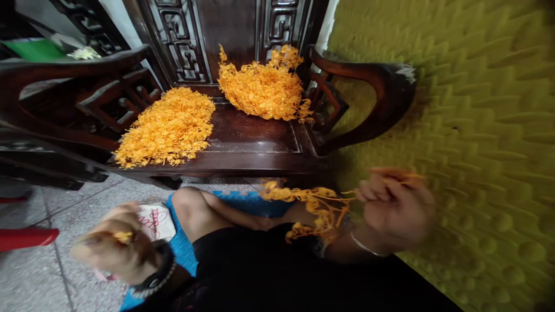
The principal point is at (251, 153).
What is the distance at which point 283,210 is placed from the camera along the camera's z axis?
609 mm

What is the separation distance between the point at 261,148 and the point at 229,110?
28.6cm

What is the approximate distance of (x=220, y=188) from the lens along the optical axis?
0.67 m

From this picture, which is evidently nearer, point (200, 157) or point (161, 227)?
point (200, 157)

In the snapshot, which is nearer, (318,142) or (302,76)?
(318,142)

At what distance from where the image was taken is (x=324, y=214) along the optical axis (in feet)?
0.94

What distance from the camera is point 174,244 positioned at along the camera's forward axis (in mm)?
514

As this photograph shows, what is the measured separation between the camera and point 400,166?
25.9cm

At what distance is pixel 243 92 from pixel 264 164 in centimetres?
32.3

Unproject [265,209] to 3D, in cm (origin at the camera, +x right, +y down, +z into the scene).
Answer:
(6.0, 31.9, 59.2)

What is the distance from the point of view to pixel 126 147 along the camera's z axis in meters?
0.38

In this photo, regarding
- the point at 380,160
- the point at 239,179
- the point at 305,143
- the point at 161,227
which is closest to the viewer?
the point at 380,160

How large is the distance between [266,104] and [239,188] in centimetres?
49.9

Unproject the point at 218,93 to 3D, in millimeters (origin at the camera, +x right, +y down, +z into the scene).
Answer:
(-154, -363, 621)

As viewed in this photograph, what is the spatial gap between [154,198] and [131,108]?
1.679 feet

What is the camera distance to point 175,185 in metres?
0.63

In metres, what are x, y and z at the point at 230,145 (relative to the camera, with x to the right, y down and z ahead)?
(-0.067, -0.032, 0.431)

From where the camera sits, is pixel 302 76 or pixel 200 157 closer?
pixel 200 157

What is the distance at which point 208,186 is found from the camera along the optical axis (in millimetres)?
672

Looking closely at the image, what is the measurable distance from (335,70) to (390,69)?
0.15m

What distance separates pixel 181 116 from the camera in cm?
38.5

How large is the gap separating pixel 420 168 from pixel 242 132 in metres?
0.42

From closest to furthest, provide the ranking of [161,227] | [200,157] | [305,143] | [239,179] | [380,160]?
1. [380,160]
2. [200,157]
3. [305,143]
4. [161,227]
5. [239,179]
